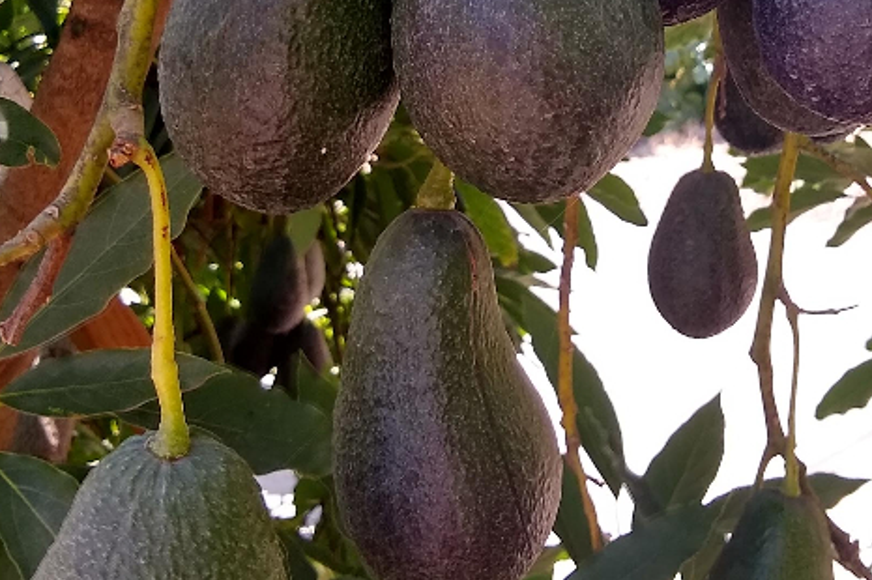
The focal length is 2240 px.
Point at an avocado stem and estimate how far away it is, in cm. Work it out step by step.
Position in the image: (163, 313)
Opposite edges: (148, 145), (171, 455)
Apparent size = sqrt((171 - 148)**2 + (455 - 145)**2) = 311 px
Actual size ~ 7.6 cm
Distance from the camera = focal length * actual size / apparent size = 2240 * 7.6 / 311 = 54.7 cm
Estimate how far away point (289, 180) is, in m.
0.551
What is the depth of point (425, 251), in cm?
61.6
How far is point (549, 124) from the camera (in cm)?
52.4
